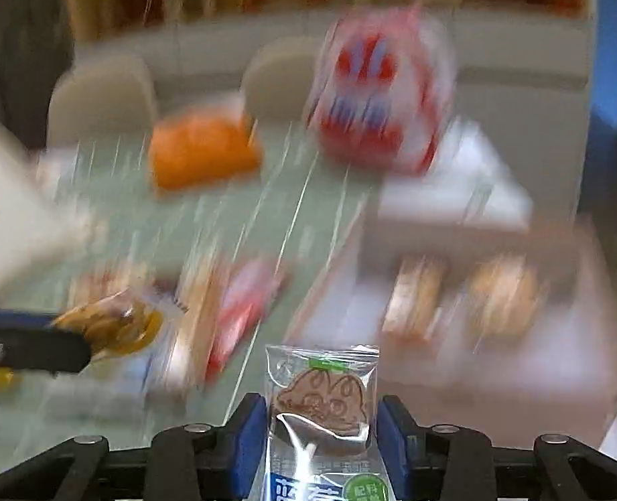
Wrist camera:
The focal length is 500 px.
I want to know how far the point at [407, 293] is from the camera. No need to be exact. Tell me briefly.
Looking through the camera, the point at [407, 293] is about 15 in away.

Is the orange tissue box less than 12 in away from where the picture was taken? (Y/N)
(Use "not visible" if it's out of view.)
N.

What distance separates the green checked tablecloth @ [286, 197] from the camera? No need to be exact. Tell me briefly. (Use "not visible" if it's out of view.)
The green checked tablecloth @ [286, 197] lies at roughly 24 in from the camera.

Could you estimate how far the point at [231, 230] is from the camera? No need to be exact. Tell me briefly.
The range from the camera to the point at [231, 230] is 22 in.

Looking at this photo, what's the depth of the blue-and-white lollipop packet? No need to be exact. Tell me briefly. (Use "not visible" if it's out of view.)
The estimated depth of the blue-and-white lollipop packet from the camera is 5 in.

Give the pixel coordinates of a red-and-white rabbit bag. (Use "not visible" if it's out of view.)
[380, 97]

